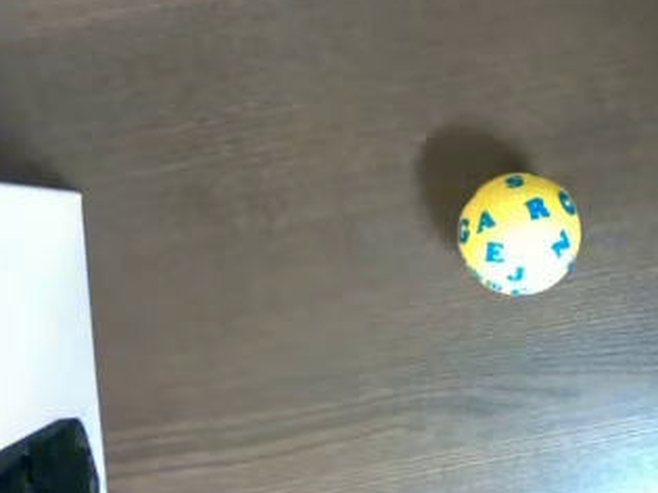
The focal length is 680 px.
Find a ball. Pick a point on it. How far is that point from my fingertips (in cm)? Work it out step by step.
Where the fingertips would meet: at (418, 459), depth ≈ 9.5 cm
Ball: at (521, 214), depth ≈ 34.6 cm
Forward = object depth − fingertip depth = 34.6 − 9.5 = 25.1 cm
Right of the fingertips ≈ 5.2 cm
Down from the fingertips ≈ -3.3 cm
Total distance = √(forward² + right² + down²) = √(25.1² + 5.2² + (-3.3)²) = 25.8 cm
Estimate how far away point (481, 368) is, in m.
0.404
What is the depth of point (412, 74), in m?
0.408
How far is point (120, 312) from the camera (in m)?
0.397
